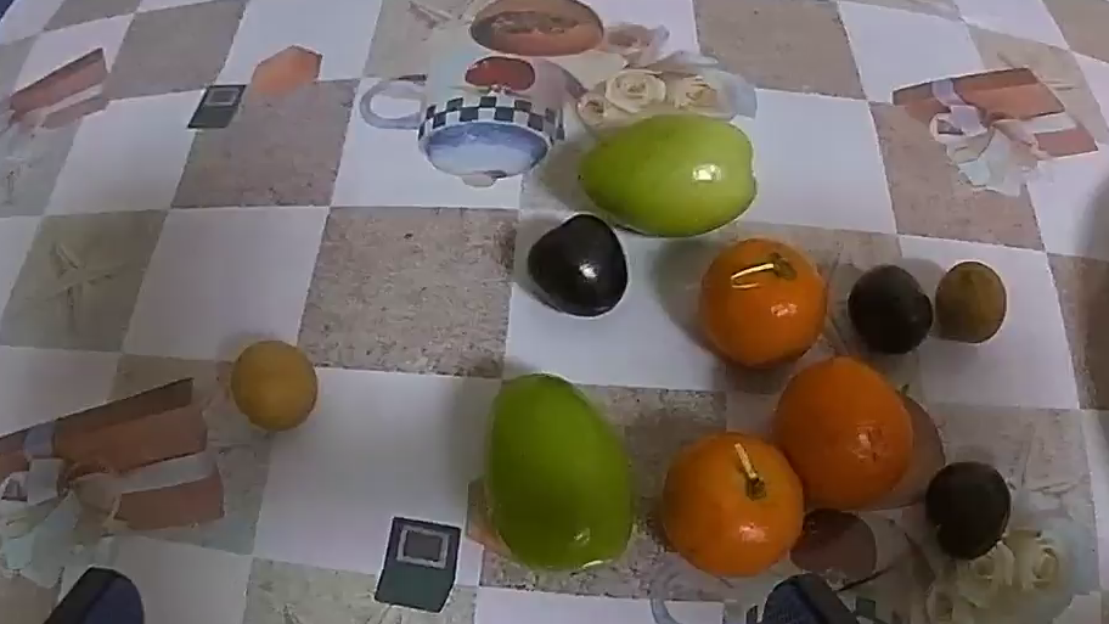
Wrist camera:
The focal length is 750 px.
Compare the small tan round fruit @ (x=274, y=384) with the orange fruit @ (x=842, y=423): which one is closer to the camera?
Comparing the small tan round fruit @ (x=274, y=384) and the orange fruit @ (x=842, y=423), the smaller distance from the camera belongs to the orange fruit.

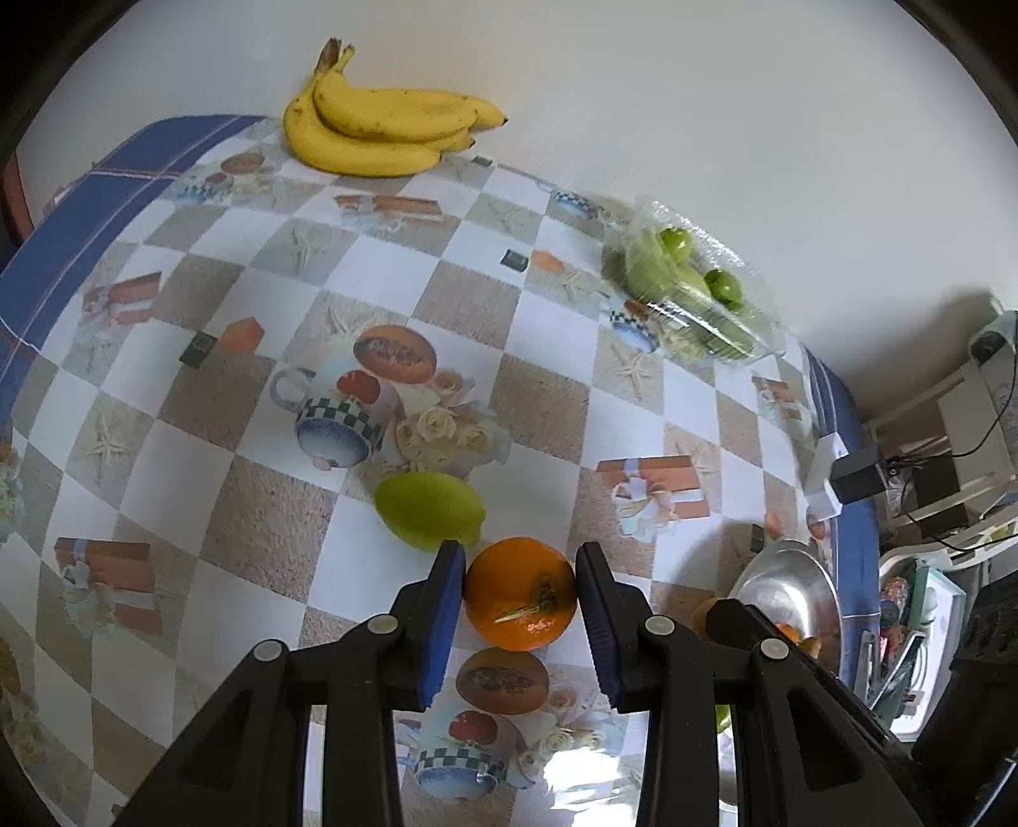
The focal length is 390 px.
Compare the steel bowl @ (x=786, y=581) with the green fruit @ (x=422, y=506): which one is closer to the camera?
Comparing the steel bowl @ (x=786, y=581) and the green fruit @ (x=422, y=506), the smaller distance from the camera belongs to the green fruit.

